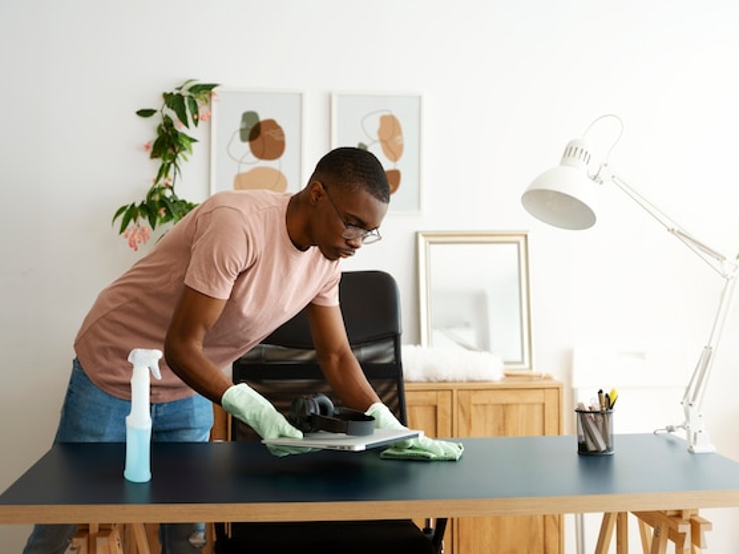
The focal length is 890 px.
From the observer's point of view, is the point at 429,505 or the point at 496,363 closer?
the point at 429,505

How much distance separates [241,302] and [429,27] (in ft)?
6.14

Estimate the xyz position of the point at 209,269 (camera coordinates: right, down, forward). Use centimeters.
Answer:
(-32, -2, 181)

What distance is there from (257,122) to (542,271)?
4.03 ft

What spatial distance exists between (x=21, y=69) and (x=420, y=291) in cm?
169

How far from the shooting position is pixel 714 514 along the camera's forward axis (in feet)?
11.5

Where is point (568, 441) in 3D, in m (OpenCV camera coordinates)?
(0.47, 0.39, 2.10)

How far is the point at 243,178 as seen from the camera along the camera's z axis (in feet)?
11.0

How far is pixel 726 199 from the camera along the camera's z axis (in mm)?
3517

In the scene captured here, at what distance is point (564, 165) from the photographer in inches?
82.7

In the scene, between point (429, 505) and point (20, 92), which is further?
point (20, 92)

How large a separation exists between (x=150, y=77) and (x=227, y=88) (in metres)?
0.29

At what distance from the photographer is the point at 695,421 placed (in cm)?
202

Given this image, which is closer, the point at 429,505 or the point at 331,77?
the point at 429,505

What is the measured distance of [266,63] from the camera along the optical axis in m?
3.37

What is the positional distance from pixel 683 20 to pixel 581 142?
1736 millimetres

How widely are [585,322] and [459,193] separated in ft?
2.29

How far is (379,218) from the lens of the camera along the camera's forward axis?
188 centimetres

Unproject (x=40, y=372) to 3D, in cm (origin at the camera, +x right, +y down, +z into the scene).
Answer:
(-121, 35, 328)

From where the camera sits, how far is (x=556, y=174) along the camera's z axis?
205 centimetres

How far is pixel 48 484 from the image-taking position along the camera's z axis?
163 cm
